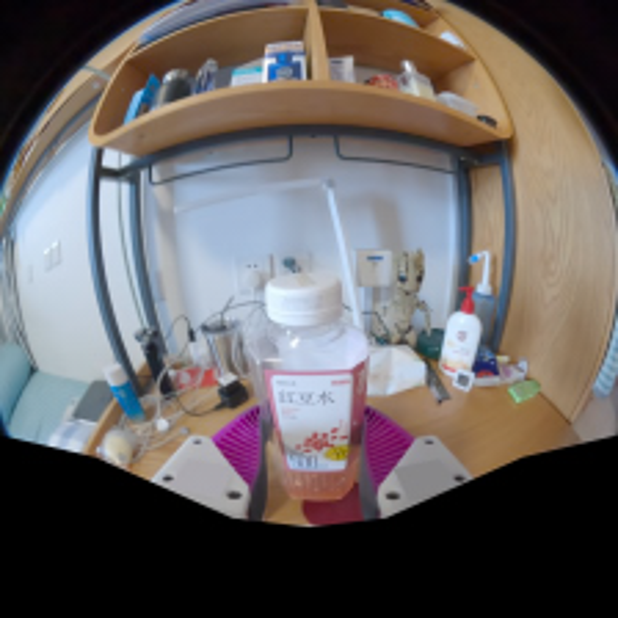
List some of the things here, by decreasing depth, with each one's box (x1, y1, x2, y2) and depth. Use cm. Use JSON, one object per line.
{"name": "white wall socket", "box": [273, 251, 312, 276], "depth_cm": 54.6}
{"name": "white wall socket", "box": [235, 254, 273, 295], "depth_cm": 53.5}
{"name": "white wall socket", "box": [356, 248, 392, 287], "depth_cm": 52.5}
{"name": "metal cup", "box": [201, 320, 246, 375], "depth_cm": 43.8}
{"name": "white tissue pack", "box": [367, 345, 428, 397], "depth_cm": 41.6}
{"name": "black power adapter", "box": [218, 372, 248, 408], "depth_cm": 40.0}
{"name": "white pump bottle", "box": [439, 287, 483, 378], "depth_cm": 39.0}
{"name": "blue spray can", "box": [105, 364, 146, 422], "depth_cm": 30.0}

